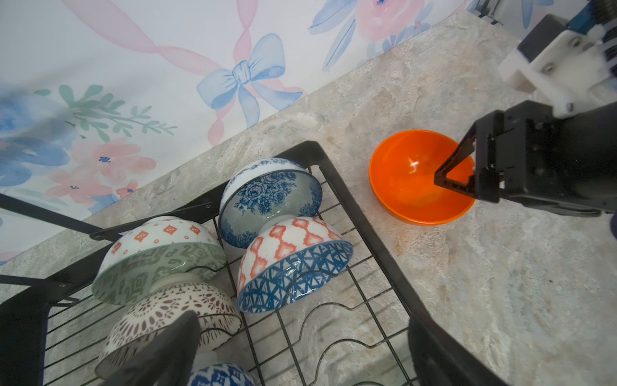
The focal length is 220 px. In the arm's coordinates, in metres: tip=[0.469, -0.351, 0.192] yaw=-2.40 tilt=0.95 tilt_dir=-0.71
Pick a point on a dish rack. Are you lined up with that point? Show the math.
Dish rack: at (358, 334)
Where the gripper would land if lowered vertically: (326, 320)
Gap right in the picture ≈ 0.035 m
Gap up in the picture ≈ -0.013 m
Picture right, in the arm's axes = (cos(yaw), sin(yaw)) = (cos(-2.40), sin(-2.40)) = (-0.737, -0.675)
Picture up, in the arm's axes = (-sin(yaw), cos(yaw)) = (0.675, -0.737)
Move = gap right × picture right + gap up × picture up = 0.035 × (-0.737, -0.675) + (-0.013) × (0.675, -0.737) = (-0.035, -0.014) m
Target = tip + move = (0.469, -0.351) + (-0.035, -0.014) = (0.434, -0.365) m
Length of the move = √((-0.035)² + (-0.014)²) = 0.038 m
Lined up (within 0.02 m)? 0.038 ≥ 0.02, so no
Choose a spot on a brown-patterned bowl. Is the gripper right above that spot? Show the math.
Brown-patterned bowl: at (181, 294)
Where the gripper would land if lowered vertically: (326, 320)
Gap right in the picture ≈ -0.116 m
Gap up in the picture ≈ 0.021 m
Picture right, in the arm's axes = (cos(yaw), sin(yaw)) = (cos(-2.40), sin(-2.40)) = (-0.737, -0.675)
Picture up, in the arm's axes = (-sin(yaw), cos(yaw)) = (0.675, -0.737)
Move = gap right × picture right + gap up × picture up = -0.116 × (-0.737, -0.675) + 0.021 × (0.675, -0.737) = (0.100, 0.063) m
Target = tip + move = (0.469, -0.351) + (0.100, 0.063) = (0.569, -0.288) m
Length of the move = √(0.100² + 0.063²) = 0.118 m
Lined up (within 0.02 m)? 0.118 ≥ 0.02, so no
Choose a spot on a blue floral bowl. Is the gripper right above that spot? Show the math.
Blue floral bowl: at (273, 192)
Where the gripper would land if lowered vertically: (326, 320)
Gap right in the picture ≈ -0.059 m
Gap up in the picture ≈ 0.140 m
Picture right, in the arm's axes = (cos(yaw), sin(yaw)) = (cos(-2.40), sin(-2.40)) = (-0.737, -0.675)
Picture up, in the arm's axes = (-sin(yaw), cos(yaw)) = (0.675, -0.737)
Move = gap right × picture right + gap up × picture up = -0.059 × (-0.737, -0.675) + 0.140 × (0.675, -0.737) = (0.138, -0.063) m
Target = tip + move = (0.469, -0.351) + (0.138, -0.063) = (0.607, -0.414) m
Length of the move = √(0.138² + (-0.063)²) = 0.152 m
Lined up (within 0.02 m)? 0.152 ≥ 0.02, so no
